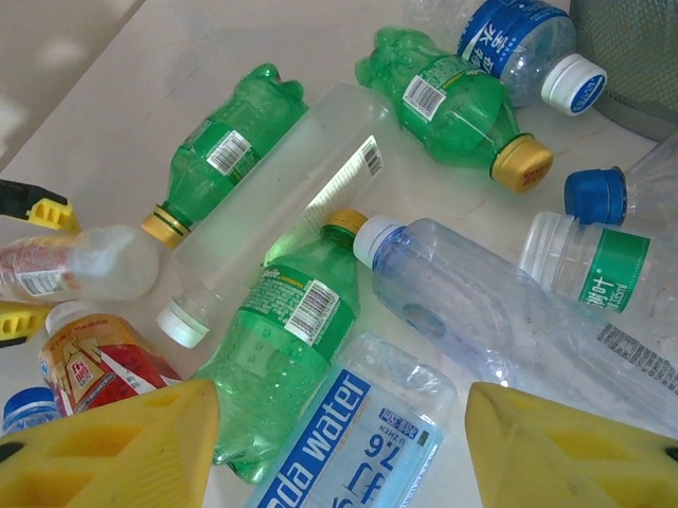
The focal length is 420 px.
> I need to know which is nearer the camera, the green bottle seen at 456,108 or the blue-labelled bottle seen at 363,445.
blue-labelled bottle
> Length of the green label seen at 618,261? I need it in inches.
1.4
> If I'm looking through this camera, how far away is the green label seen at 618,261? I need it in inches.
7.1
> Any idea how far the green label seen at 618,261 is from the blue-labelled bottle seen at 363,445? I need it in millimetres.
135
